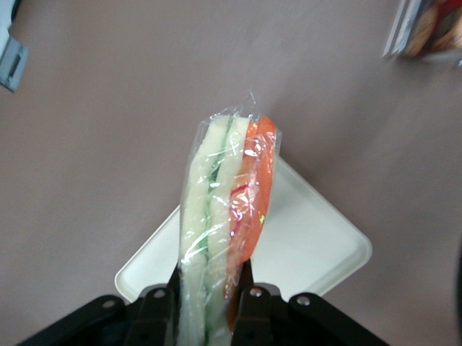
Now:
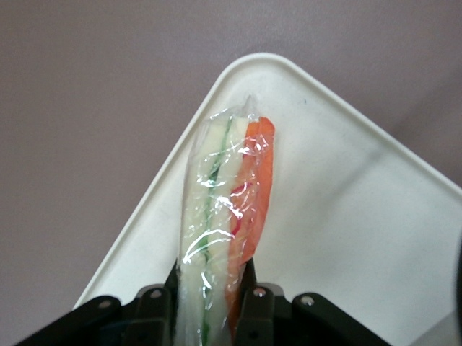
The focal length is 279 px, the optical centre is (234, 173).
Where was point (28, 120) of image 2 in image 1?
[132, 150]
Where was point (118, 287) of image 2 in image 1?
[165, 240]
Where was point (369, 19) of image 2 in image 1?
[302, 130]
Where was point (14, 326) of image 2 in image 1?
[102, 256]
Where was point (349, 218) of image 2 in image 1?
[287, 217]
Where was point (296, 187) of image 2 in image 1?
hidden
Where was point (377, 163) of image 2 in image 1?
[301, 193]
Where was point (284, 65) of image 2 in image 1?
hidden
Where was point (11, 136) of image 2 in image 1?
[121, 156]
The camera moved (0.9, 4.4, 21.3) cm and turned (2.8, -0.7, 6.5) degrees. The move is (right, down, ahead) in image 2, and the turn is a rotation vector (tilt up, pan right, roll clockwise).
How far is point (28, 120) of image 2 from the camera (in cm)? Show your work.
Same point in image 1: (132, 150)
Lens distortion: small
Corrected for the turn = (132, 150) rotated by (-2.8, 0.7, -6.5) degrees = (135, 175)
Disparity in x = 135 - 28 = 107 px
Pixels from centre = 135 - 234 = -99 px
Depth = (focal length * move right - pixels from centre * move ahead) / disparity = (279 * 0.9 - (-99) * 21.3) / 107 = (251.1 - (-2108.7)) / 107 = 2359.8 / 107 = 22.1 cm
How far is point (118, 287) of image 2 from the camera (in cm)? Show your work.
Same point in image 1: (165, 240)
Lens distortion: small
Corrected for the turn = (165, 240) rotated by (-2.8, 0.7, -6.5) degrees = (177, 262)
Disparity in x = 177 - 118 = 59 px
Pixels from centre = 177 - 234 = -57 px
Depth = (focal length * move right - pixels from centre * move ahead) / disparity = (279 * 0.9 - (-57) * 21.3) / 59 = (251.1 - (-1214.1)) / 59 = 1465.2 / 59 = 24.8 cm
